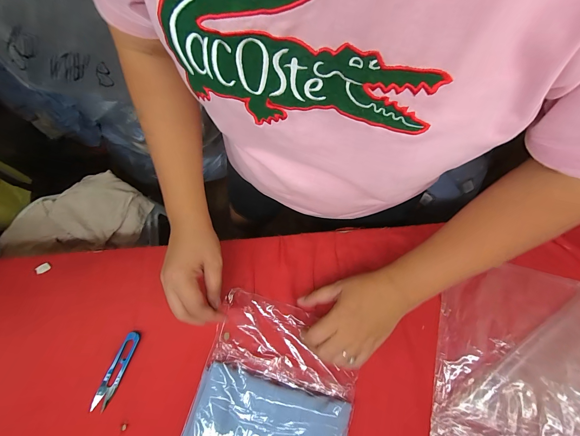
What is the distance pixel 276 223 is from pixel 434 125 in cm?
68.8

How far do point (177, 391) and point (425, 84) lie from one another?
459 millimetres

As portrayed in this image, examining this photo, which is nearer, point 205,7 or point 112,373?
point 205,7

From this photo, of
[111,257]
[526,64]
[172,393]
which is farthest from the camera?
[111,257]

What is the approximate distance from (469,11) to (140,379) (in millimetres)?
525

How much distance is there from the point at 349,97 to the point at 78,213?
73.5 cm

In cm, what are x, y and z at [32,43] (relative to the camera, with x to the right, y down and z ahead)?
(-55.3, -37.4, 58.5)

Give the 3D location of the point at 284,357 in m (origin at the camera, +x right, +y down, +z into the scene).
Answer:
(-0.009, 0.206, 0.403)

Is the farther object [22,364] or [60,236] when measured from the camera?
[60,236]

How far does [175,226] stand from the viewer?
368 mm

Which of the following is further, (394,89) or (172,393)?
(172,393)

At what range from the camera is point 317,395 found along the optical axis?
365 millimetres

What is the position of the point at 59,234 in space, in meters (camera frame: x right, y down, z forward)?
(-0.563, 0.040, 0.665)

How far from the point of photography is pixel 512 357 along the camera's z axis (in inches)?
15.60

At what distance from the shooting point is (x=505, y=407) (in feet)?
1.242

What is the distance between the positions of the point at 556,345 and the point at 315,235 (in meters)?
0.386

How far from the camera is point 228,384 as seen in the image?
1.210 feet

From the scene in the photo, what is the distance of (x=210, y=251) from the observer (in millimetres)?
364

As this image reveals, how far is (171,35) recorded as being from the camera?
0.674 ft

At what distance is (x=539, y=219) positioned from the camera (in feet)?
0.879

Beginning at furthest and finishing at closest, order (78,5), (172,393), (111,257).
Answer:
(78,5), (111,257), (172,393)

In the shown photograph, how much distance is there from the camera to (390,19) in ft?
0.502

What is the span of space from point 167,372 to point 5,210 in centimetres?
78.0
